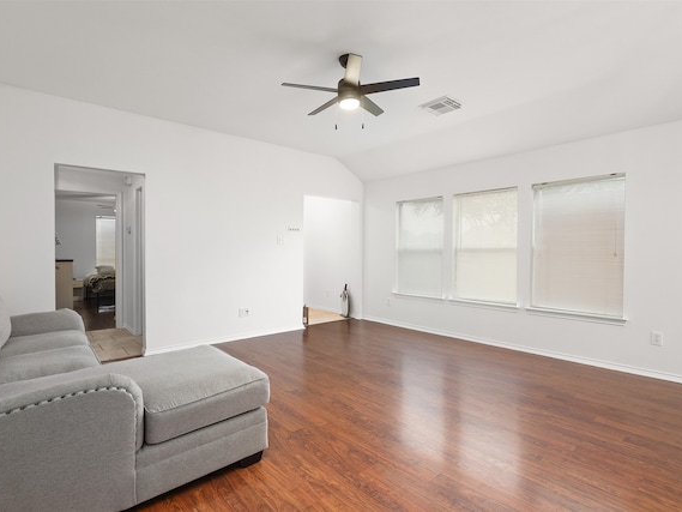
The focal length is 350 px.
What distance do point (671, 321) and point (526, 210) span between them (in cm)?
183

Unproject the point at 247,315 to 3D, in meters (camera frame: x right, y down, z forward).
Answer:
(-1.35, 0.86, 5.05)

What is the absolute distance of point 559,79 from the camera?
326 cm

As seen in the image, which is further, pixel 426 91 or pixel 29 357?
pixel 426 91

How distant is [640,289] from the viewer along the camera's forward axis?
377 cm

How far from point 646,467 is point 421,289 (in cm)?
378

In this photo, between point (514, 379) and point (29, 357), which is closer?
point (29, 357)

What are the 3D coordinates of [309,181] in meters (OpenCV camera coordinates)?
(-0.52, -1.21, 5.77)

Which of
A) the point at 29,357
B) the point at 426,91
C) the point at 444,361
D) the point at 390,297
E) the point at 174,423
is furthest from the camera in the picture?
the point at 390,297

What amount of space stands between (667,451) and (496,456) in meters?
1.13

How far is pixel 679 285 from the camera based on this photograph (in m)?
3.57

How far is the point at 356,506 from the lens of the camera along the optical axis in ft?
5.79

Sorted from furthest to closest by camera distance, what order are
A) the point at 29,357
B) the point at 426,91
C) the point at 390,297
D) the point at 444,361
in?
the point at 390,297 → the point at 444,361 → the point at 426,91 → the point at 29,357

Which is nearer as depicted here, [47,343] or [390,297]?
[47,343]

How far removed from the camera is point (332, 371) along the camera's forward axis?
376 centimetres

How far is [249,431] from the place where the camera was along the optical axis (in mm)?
2024

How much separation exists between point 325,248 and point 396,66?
4.69m

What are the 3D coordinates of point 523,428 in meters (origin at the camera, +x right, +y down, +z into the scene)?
(1.31, 1.25, 2.59)

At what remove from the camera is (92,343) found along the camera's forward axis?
15.4 ft

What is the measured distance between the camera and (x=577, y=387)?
133 inches

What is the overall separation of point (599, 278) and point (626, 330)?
1.94ft

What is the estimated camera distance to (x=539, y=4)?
2.28 m

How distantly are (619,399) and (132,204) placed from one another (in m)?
6.04
